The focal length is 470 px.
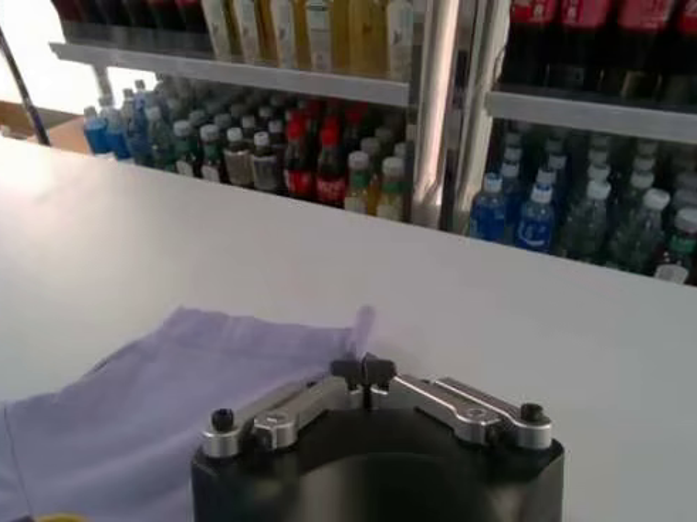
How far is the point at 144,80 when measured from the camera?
1294 mm

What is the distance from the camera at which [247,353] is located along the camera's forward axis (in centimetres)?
24.1

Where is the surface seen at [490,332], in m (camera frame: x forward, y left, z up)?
(0.242, -0.073, -0.037)

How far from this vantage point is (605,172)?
77.8 centimetres

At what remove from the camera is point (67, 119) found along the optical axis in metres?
2.10

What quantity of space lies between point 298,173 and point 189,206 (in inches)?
24.39

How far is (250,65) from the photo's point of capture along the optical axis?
2.856 ft

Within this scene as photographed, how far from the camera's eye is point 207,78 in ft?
3.08

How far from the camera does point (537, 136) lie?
93.4 centimetres

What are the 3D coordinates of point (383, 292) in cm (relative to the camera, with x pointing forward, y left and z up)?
(26.9, -2.0, -1.8)

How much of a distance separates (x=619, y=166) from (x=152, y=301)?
0.84 meters

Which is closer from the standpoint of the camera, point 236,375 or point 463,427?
point 463,427

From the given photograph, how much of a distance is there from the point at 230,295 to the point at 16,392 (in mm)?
111

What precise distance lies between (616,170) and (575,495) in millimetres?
792

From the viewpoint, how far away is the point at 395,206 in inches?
36.09

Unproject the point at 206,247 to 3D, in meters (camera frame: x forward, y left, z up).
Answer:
(0.307, 0.093, 0.009)

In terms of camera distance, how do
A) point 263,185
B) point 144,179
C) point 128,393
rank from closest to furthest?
point 128,393
point 144,179
point 263,185

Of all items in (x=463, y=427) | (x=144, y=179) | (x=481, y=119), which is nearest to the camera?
(x=463, y=427)

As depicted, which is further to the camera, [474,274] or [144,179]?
[144,179]

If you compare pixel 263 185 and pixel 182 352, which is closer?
pixel 182 352

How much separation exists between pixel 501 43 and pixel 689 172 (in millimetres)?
404

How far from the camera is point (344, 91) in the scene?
815mm

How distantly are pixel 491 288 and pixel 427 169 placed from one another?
0.46m
